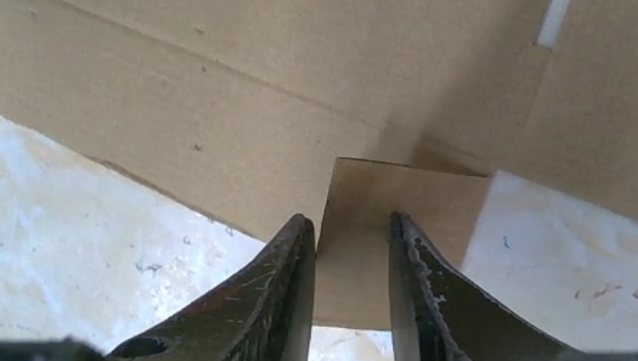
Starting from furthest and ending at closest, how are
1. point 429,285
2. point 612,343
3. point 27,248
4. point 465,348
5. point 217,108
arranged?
1. point 27,248
2. point 217,108
3. point 612,343
4. point 429,285
5. point 465,348

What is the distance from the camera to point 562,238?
0.478ft

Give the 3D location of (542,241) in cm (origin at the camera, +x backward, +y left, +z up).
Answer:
(-14.8, -5.5, -1.5)

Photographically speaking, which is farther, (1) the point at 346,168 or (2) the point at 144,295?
(2) the point at 144,295

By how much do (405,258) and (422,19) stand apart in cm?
5.9

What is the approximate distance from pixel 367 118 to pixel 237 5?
4.7 centimetres

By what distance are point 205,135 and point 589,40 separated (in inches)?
4.30

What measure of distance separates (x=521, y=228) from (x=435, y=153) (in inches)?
1.10

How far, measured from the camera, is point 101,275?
0.229 meters

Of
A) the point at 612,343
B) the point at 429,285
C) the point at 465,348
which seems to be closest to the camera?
the point at 465,348

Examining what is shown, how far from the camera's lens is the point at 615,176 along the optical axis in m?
0.135

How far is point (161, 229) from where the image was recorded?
208 mm

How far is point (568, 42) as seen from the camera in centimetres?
13.0

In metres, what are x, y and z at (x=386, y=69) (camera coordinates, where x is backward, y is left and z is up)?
(-0.152, -0.017, 0.028)

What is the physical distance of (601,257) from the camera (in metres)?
0.143

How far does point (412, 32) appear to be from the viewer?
14.5cm

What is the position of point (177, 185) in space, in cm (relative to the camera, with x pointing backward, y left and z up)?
(-19.7, 4.4, -0.1)

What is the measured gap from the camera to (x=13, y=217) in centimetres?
24.2

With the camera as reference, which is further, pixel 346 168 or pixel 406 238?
pixel 346 168

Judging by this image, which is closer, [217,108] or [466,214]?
[466,214]

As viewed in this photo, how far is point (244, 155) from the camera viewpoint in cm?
18.1

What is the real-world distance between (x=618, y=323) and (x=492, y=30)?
0.077m

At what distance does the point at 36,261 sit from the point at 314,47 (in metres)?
0.150
